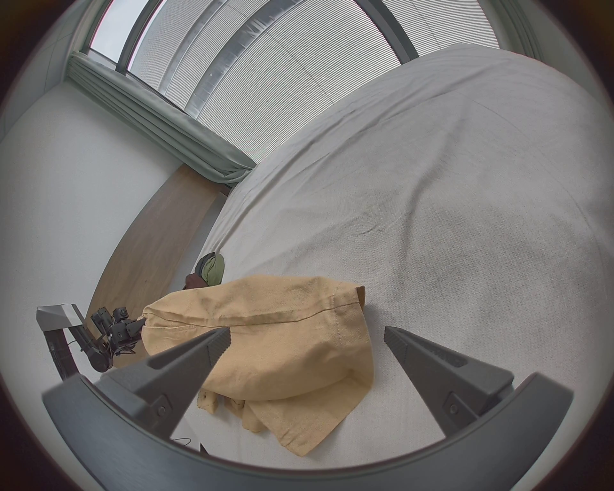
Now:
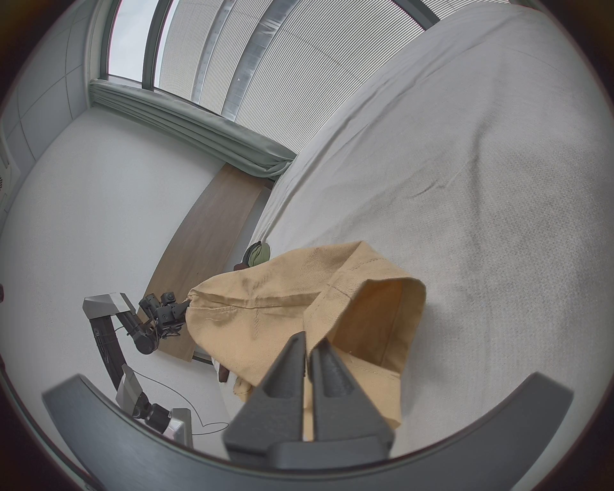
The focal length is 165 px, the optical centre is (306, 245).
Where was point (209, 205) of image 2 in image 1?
[161, 207]
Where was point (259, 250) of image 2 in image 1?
[213, 262]
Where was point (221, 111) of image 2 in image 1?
[185, 105]
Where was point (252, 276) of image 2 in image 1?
[213, 297]
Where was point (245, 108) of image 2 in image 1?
[211, 106]
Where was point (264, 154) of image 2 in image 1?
[224, 159]
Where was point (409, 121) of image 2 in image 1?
[364, 162]
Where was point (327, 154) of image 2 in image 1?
[287, 174]
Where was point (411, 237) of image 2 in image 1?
[353, 270]
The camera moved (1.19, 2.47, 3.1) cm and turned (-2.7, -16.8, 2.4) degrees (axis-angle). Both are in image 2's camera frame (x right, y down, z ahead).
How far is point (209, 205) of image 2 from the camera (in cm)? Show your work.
Same point in image 1: (161, 207)
Lens distortion: too large to triangulate
Depth by eye ≈ 107.0 cm
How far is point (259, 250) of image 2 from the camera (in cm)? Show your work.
Same point in image 1: (213, 262)
Lens distortion: too large to triangulate
Depth by eye ≈ 58.5 cm
